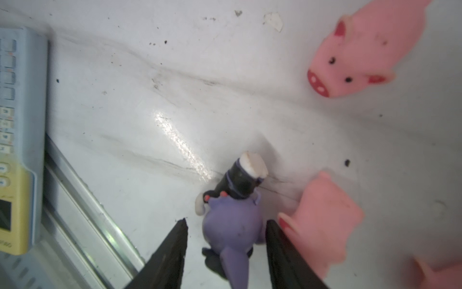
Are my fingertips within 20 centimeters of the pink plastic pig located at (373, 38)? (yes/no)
Yes

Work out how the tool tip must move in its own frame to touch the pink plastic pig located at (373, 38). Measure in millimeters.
Right by 67 millimeters, then up by 92 millimeters, then forward by 19 millimeters

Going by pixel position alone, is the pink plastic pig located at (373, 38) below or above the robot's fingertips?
Above

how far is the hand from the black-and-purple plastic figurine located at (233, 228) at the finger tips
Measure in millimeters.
~17 millimeters

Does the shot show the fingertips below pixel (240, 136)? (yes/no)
Yes

